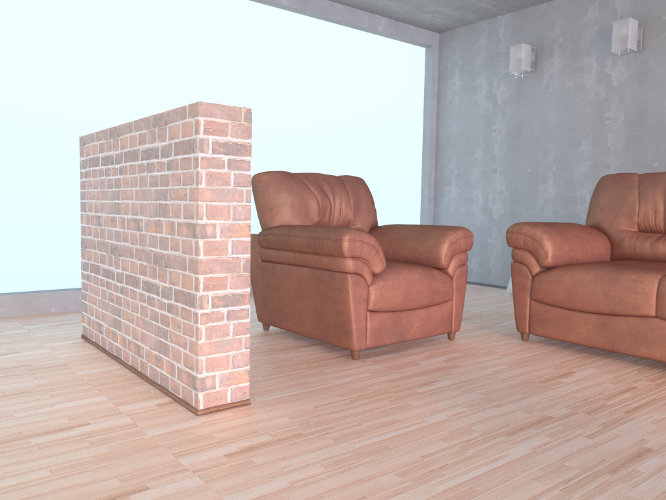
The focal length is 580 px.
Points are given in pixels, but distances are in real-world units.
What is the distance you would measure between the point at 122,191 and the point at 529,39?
3946 millimetres

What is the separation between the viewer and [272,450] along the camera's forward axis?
5.59ft

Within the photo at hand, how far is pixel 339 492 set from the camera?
1.46 metres

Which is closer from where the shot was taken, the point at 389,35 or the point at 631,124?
the point at 631,124

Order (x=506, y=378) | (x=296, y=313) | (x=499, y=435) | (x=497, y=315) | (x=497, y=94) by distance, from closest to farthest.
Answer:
(x=499, y=435) < (x=506, y=378) < (x=296, y=313) < (x=497, y=315) < (x=497, y=94)

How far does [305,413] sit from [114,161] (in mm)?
1413

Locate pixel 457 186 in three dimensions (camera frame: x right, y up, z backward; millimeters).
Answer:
(1225, 624, -5672)

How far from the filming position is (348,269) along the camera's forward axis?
2633mm

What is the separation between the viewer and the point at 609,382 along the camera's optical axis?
2445mm

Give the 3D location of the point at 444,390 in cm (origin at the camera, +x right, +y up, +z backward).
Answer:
(44, -56, -229)

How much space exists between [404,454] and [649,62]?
12.7 feet

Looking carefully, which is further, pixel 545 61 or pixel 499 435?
pixel 545 61

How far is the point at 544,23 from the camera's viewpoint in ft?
16.0

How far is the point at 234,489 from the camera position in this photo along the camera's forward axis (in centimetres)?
147

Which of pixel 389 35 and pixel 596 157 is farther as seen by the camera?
pixel 389 35

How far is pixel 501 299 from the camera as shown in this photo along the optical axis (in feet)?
15.3

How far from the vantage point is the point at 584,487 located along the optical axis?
1512mm

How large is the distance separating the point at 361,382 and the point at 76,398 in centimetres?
109

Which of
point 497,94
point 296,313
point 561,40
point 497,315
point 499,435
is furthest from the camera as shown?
point 497,94

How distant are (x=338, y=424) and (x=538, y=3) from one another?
4.36 metres

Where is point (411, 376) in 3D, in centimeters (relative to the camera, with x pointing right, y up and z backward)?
(34, -54, -248)

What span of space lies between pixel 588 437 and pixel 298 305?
1540 mm

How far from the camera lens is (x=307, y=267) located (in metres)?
2.87
